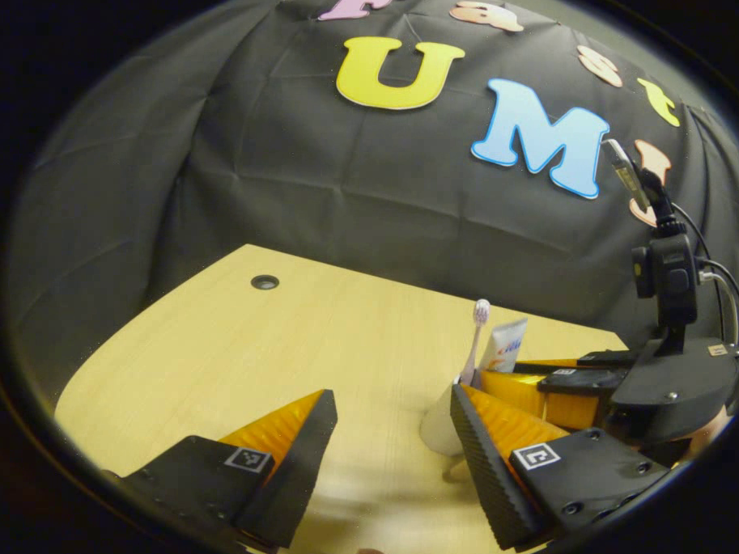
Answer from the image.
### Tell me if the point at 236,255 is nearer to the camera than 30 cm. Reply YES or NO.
NO.

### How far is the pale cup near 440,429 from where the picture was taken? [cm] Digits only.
23.0

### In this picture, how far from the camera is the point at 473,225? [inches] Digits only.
24.2

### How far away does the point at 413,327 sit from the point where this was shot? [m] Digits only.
0.482

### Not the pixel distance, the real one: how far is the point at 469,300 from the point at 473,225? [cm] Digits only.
22.4

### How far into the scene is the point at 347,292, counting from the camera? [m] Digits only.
0.562

